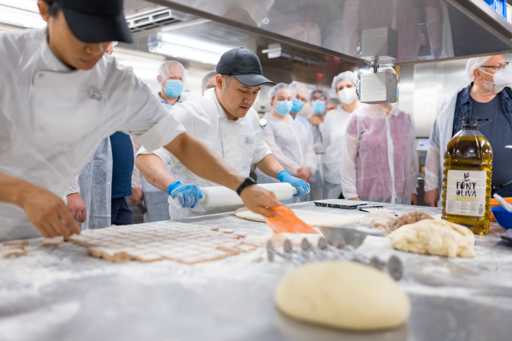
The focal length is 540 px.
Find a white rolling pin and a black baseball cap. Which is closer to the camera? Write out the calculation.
White rolling pin: pixel (234, 197), depth ≈ 185.3 cm
Black baseball cap: pixel (242, 67), depth ≈ 209.3 cm
Comparison: 185.3 < 209.3
Closer to the camera: white rolling pin
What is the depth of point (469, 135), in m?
1.55
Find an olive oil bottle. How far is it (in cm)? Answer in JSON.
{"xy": [468, 178], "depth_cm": 147.6}
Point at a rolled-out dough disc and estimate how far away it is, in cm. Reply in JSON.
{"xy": [304, 217], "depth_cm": 178.7}
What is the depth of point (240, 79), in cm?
207.3
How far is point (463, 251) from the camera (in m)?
1.33
